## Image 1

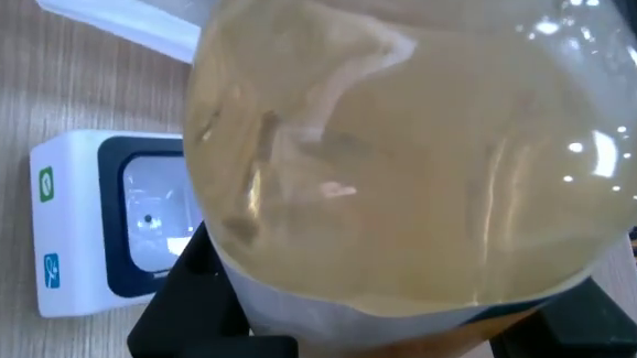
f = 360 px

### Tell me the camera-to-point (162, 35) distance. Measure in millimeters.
about 244 mm

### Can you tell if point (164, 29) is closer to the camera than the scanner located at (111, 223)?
no

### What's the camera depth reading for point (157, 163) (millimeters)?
about 230 mm

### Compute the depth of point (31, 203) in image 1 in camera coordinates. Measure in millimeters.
about 226 mm

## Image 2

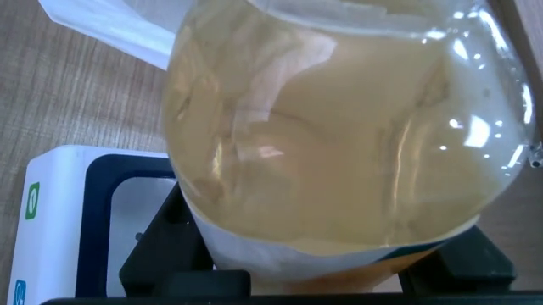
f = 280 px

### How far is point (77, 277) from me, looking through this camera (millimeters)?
about 132 mm

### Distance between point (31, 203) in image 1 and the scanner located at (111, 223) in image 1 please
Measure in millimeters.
about 69 mm

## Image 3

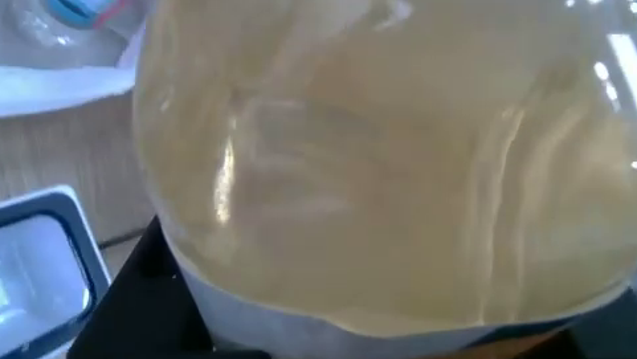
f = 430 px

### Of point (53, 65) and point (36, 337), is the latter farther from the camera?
no

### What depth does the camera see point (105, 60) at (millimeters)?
about 409 mm

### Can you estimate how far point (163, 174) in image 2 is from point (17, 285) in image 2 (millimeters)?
about 89 mm

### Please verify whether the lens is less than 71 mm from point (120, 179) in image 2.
no

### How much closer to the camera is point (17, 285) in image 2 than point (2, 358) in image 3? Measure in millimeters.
98 mm

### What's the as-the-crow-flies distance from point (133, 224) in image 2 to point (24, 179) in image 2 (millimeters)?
about 81 mm

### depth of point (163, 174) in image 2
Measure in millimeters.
about 173 mm

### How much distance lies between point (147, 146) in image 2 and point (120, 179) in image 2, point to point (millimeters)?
about 80 mm

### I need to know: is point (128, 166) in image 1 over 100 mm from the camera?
yes

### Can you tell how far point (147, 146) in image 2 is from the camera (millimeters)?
about 232 mm

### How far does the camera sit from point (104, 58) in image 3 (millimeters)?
about 408 mm

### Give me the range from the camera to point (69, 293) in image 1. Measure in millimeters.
about 189 mm

